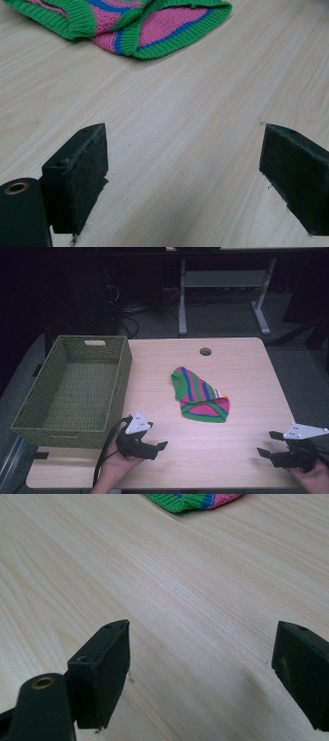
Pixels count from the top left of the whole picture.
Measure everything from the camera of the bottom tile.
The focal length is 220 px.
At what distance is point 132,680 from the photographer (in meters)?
0.120

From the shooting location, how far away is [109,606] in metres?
0.146

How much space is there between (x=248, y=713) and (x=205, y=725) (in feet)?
0.071

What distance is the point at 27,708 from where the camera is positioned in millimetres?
54

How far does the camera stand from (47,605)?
0.498ft

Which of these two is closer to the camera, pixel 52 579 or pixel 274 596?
pixel 274 596

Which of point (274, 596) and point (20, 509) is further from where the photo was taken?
point (20, 509)

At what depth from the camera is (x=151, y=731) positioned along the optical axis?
0.107 meters

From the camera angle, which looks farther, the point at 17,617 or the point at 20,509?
the point at 20,509

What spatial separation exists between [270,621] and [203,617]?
40mm

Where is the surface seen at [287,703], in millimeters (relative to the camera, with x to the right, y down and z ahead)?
(61, 42, 106)

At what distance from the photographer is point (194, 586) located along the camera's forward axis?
148mm

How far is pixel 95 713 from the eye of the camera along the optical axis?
0.068 m

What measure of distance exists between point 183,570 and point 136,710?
0.310 ft

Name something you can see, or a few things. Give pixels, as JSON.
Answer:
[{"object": "garment", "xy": [193, 499]}]

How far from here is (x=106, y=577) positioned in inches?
6.27

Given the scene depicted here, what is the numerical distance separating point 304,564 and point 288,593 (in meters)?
0.030

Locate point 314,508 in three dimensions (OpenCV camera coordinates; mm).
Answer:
(125, -91, 177)
